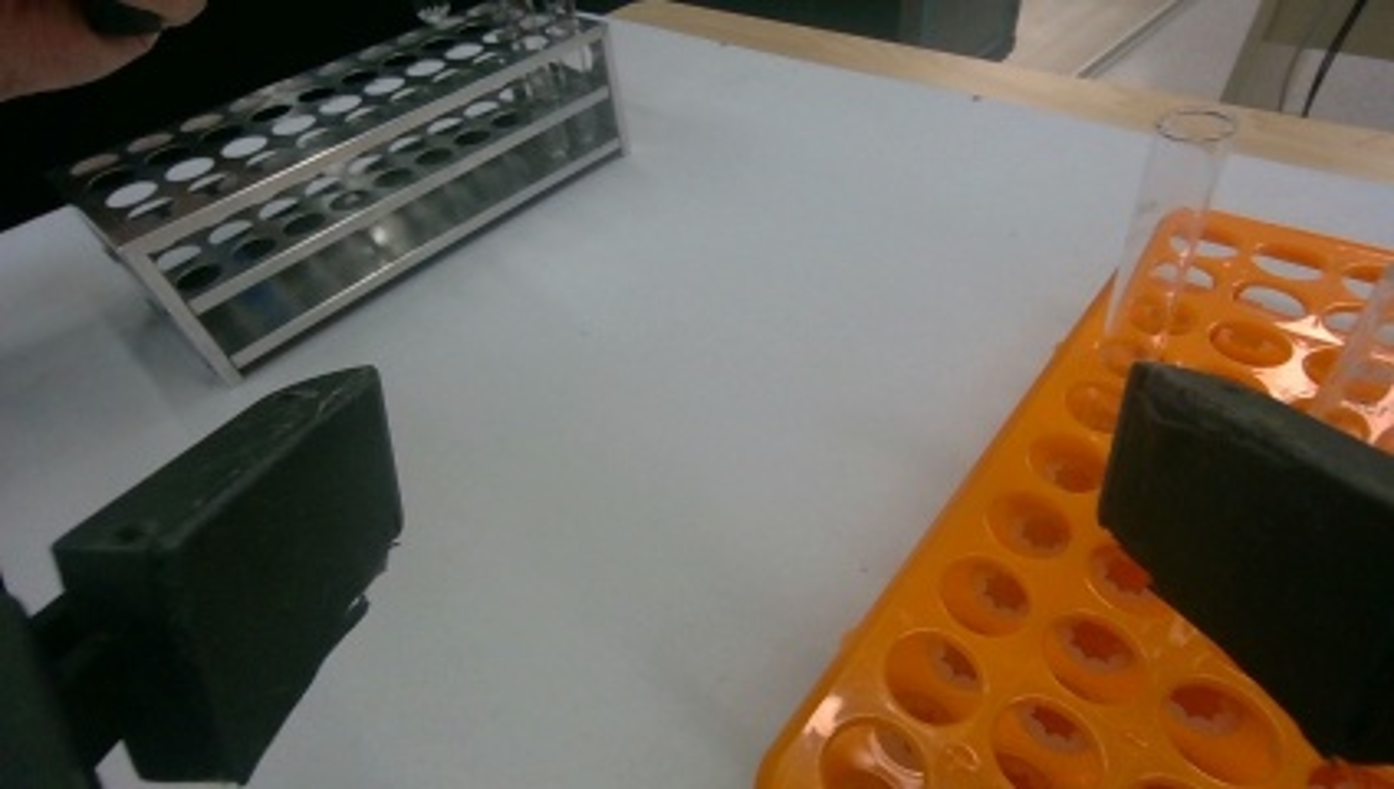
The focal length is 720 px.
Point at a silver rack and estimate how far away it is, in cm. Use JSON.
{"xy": [294, 212], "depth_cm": 32.0}
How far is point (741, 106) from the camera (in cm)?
44.6
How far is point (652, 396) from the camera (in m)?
0.28
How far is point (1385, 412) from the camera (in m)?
0.17
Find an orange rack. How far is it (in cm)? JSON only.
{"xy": [1024, 678], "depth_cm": 13.9}
